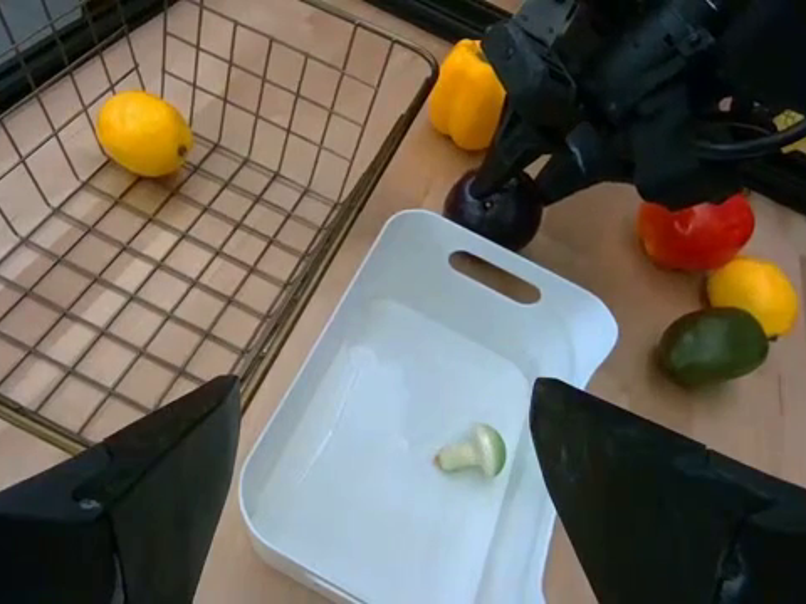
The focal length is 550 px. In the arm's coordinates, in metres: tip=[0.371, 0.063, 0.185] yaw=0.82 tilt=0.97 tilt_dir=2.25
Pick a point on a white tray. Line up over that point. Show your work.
White tray: pixel (376, 426)
Going straight down, the gripper lands at: (285, 554)
Gap right in the image: about 0.052 m
Gap up in the image: about 0.076 m
Image right, in the arm's axes = (cos(yaw), sin(yaw)) = (cos(0.82), sin(0.82)) = (0.682, 0.731)
Image up, in the arm's axes = (-sin(yaw), cos(yaw)) = (-0.731, 0.682)
Move = gap right * image right + gap up * image up = 0.052 * (0.682, 0.731) + 0.076 * (-0.731, 0.682) = (-0.020, 0.090) m
Goal = tip + move = (0.371, 0.063) + (-0.020, 0.090) = (0.351, 0.153) m
Distance to move = sqrt((-0.020)^2 + 0.090^2) = 0.092 m
Lined up before moving (within 0.02 m)? 0.092 >= 0.02, so no
